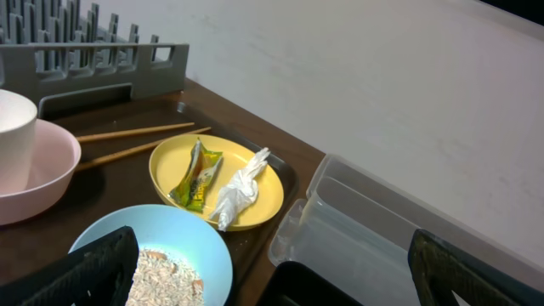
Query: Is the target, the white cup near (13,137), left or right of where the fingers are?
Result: Confirmed: left.
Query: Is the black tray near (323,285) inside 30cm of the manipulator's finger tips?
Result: yes
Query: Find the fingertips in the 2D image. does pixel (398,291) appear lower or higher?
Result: In the 2D image, pixel (398,291) appears lower than the fingertips.
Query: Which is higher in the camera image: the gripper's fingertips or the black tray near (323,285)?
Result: In the camera image, the gripper's fingertips appear higher than the black tray near (323,285).
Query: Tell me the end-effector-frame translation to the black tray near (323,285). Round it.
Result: It's 5cm right, 16cm down and 12cm forward in the gripper's frame.
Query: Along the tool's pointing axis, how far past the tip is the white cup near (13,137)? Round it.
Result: 12cm forward.
